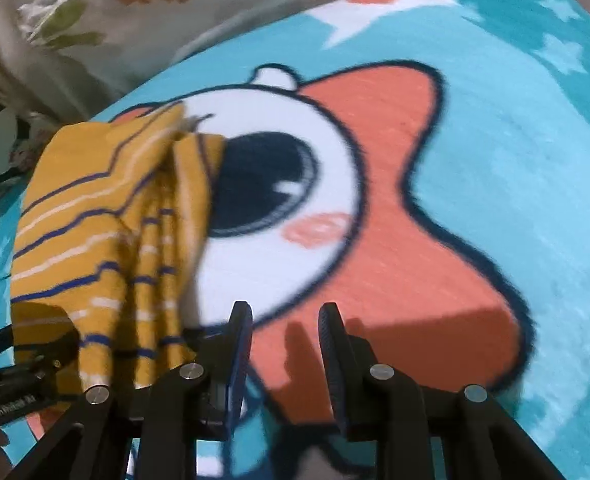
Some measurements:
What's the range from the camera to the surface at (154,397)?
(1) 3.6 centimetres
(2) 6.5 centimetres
(2) 6.5 centimetres

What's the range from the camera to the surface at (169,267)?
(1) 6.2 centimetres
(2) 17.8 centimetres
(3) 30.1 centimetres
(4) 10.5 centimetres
(2) 17.8 centimetres

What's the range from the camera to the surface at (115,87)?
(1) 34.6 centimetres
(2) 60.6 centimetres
(1) 34.6 centimetres

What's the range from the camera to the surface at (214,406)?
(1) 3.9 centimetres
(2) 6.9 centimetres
(2) 6.9 centimetres

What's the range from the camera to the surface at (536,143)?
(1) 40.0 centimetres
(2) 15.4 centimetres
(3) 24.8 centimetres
(2) 15.4 centimetres

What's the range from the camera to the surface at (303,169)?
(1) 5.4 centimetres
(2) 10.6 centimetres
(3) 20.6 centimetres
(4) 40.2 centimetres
(3) 20.6 centimetres

